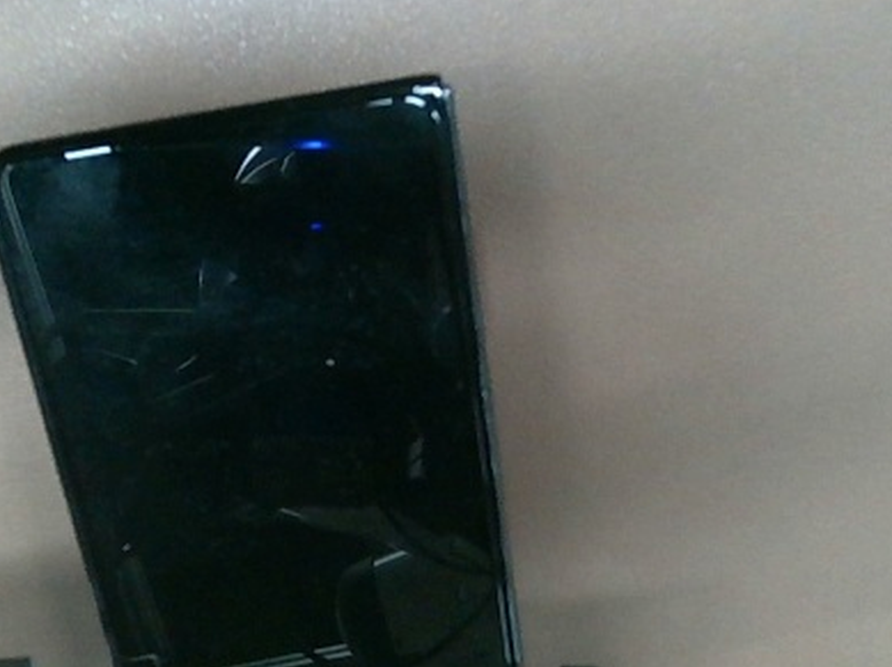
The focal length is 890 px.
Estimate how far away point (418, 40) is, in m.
0.136
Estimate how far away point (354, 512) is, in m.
0.136
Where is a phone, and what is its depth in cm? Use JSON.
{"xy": [237, 280], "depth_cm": 12.5}
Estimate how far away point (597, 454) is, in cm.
15.9
